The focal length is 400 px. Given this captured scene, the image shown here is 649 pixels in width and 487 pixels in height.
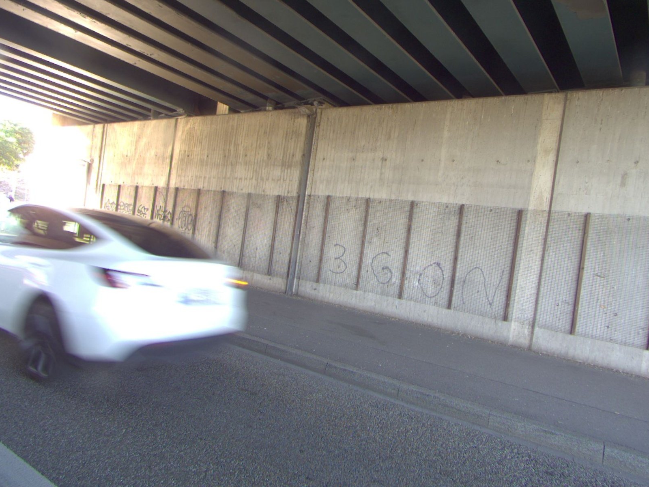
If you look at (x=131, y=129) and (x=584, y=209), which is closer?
(x=584, y=209)

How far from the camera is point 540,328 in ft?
22.4

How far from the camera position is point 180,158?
12.8 metres

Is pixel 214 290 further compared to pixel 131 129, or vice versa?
pixel 131 129

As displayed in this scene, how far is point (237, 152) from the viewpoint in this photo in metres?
11.4

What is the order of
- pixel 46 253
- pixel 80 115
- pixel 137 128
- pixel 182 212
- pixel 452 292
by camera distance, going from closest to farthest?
pixel 46 253 < pixel 452 292 < pixel 182 212 < pixel 137 128 < pixel 80 115

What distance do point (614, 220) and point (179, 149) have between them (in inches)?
460

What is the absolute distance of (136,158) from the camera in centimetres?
1410

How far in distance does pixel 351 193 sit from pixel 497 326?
4154 millimetres

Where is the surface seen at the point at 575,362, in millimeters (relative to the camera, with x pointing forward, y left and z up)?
(6486, -4232, -1917)

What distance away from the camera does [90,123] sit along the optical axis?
59.4ft

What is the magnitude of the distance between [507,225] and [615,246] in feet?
5.58

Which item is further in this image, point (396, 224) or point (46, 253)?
point (396, 224)

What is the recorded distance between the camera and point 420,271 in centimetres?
814

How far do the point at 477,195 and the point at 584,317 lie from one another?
9.12 ft

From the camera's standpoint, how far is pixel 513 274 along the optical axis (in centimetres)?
710

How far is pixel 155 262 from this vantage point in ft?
11.8

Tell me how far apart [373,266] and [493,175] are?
3011 mm

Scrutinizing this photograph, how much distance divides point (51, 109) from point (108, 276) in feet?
57.0

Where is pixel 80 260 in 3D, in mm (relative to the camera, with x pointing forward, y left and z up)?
(3832, 2256, -152)

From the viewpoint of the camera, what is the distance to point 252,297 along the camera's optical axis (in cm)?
448

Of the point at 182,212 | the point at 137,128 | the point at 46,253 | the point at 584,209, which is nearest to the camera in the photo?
the point at 46,253

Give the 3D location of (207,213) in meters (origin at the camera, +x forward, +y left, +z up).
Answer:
(11.91, 3.41, 0.85)
